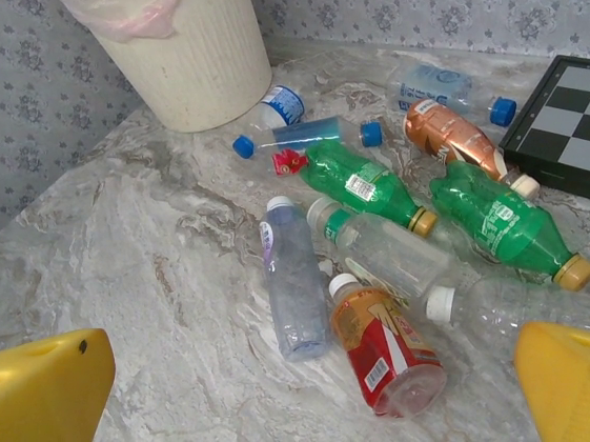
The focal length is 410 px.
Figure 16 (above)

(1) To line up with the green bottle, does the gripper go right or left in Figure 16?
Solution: right
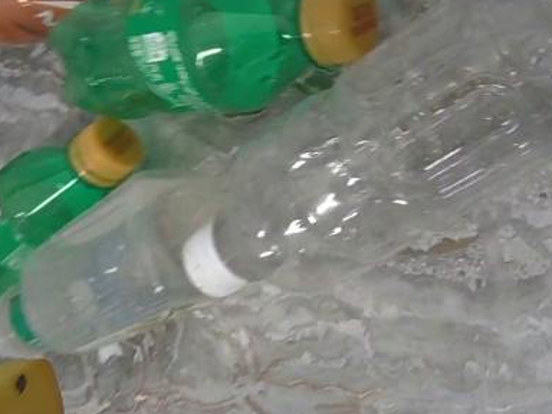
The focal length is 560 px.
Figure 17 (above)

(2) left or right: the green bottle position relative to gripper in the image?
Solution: left
